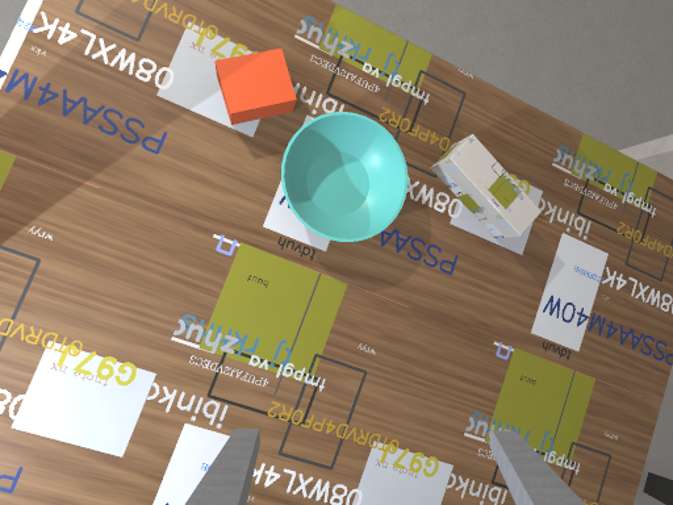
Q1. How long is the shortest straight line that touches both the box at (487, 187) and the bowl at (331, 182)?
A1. 0.046 m.

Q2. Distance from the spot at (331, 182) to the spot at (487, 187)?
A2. 0.165 m.

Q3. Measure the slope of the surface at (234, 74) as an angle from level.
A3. 0 deg.

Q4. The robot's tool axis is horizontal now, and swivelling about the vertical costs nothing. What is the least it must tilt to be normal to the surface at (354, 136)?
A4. 40 deg.

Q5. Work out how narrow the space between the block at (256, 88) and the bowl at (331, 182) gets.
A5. 0.026 m.

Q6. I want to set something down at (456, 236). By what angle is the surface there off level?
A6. 0 deg.

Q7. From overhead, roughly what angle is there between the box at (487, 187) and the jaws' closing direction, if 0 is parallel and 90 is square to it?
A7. 44 deg.

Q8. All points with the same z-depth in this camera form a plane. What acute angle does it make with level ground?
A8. 13 deg.

